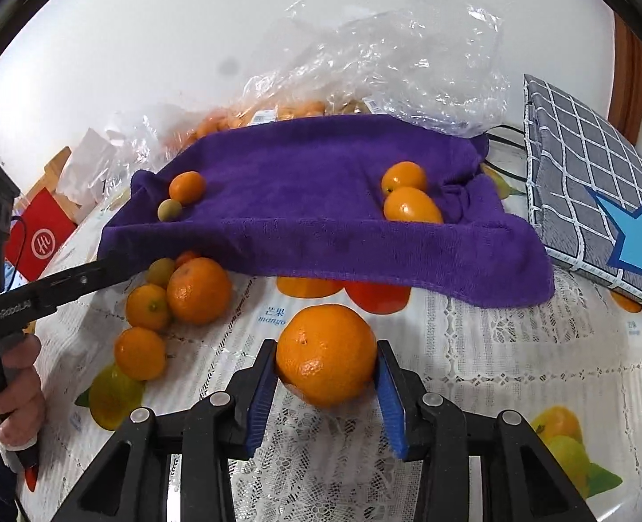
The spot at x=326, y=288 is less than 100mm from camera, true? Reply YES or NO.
NO.
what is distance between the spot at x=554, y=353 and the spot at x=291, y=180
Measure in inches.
About 9.8in.
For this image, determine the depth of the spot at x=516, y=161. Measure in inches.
About 9.4in.
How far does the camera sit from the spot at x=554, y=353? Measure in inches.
About 3.9in.
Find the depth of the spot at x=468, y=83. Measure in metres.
About 0.221m.
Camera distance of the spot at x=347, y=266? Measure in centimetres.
About 15.5cm.
